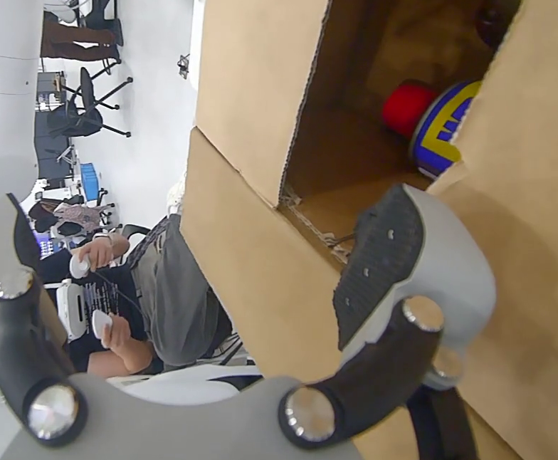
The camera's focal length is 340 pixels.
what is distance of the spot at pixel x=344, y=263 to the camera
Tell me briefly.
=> Roughly 17.2 cm from the viewpoint.
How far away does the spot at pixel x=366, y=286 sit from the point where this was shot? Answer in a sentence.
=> The camera is 9.6 cm from the spot at pixel x=366, y=286.
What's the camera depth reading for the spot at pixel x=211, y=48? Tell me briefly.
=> 20.0 cm.
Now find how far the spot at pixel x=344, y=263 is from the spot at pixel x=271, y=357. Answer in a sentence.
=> The distance is about 9.7 cm.
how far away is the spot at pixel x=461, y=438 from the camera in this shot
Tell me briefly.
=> 7.9 cm or so.
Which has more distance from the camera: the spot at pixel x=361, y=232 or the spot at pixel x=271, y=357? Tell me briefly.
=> The spot at pixel x=271, y=357, I'd say.
